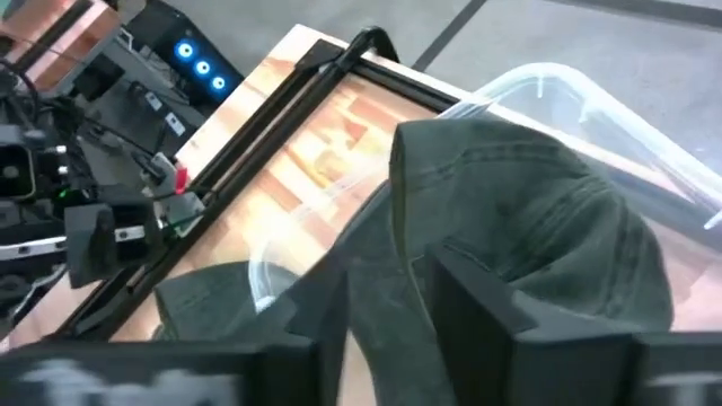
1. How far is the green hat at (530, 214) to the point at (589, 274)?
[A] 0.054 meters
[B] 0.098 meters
[A] 0.054 meters
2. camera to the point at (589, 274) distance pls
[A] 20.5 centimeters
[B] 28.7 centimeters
[A] 20.5 centimeters
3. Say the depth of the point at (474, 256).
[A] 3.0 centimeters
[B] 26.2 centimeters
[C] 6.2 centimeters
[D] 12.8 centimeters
[B] 26.2 centimeters
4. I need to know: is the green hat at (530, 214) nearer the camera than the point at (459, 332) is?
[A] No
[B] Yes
[A] No
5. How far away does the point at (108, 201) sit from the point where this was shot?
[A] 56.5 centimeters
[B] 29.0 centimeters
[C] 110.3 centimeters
[B] 29.0 centimeters
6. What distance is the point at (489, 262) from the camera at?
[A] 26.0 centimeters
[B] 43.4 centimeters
[A] 26.0 centimeters
